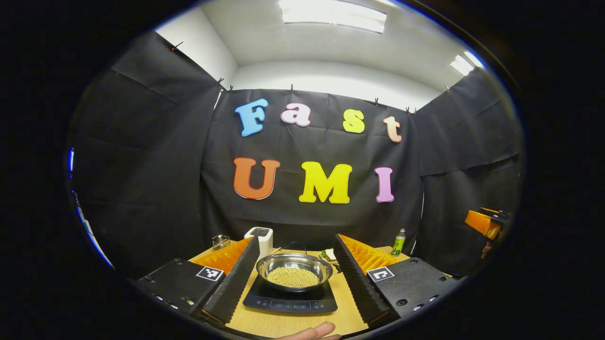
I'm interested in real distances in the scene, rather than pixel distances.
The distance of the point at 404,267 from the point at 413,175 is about 128.3 centimeters.
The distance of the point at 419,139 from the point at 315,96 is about 105.9 centimeters.
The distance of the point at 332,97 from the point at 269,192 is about 102.1 centimeters.
